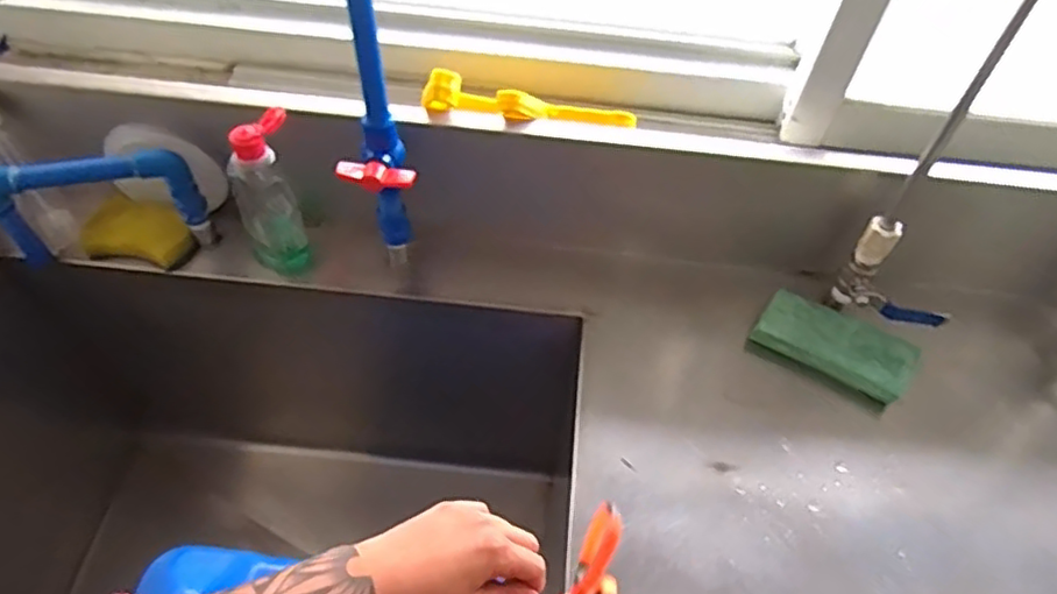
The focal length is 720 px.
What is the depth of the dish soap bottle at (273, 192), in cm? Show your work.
Edge pixels: (263, 112), (296, 276)
Actual size ~ 16.2 cm
Size in pixels = sqrt((296 - 263)**2 + (276 - 112)**2) = 167 px
Depth = focal length * actual size / size in pixels = 720 * 16.2 / 167 = 69.8 cm
